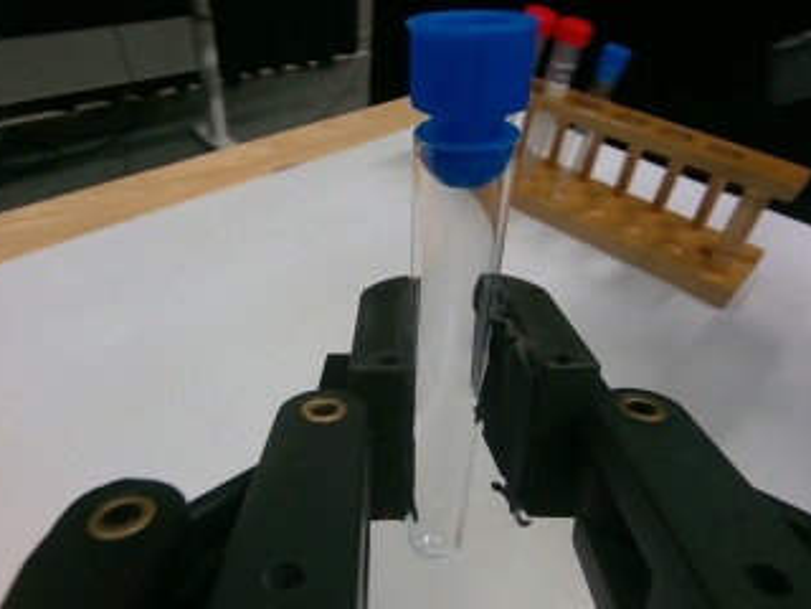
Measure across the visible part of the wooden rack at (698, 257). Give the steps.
Actual span ≈ 8.9 cm
Opposite edges: (628, 259), (673, 125)
Span in pixels = sqrt((673 - 628)^2 + (259 - 125)^2) = 141 px
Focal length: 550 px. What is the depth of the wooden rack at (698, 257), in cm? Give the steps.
Distance from the camera = focal length * actual span / span in pixels = 550 * 8.9 / 141 = 34.7 cm
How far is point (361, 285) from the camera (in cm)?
34.0
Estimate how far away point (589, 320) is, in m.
0.330
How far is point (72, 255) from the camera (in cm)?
34.0
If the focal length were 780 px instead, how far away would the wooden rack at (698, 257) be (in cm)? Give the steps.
Distance from the camera = focal length * actual span / span in pixels = 780 * 8.9 / 141 = 49.2 cm
